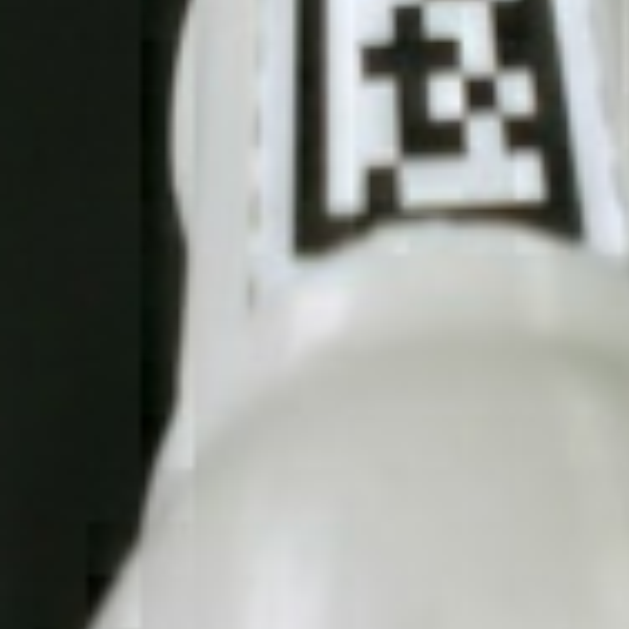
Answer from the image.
Query: How far off is the spot at (97, 351) from whoever took this picture?
Result: The distance from the camera to the spot at (97, 351) is 11.6 cm.
Query: The spot at (76, 538) is how far from the spot at (90, 23)?
Result: The spot at (90, 23) and the spot at (76, 538) sit about 4.0 cm from each other.
Query: Tell me how far into the scene the spot at (311, 90) sits, measured from the camera.
Result: The estimated depth of the spot at (311, 90) from the camera is 6.4 cm.
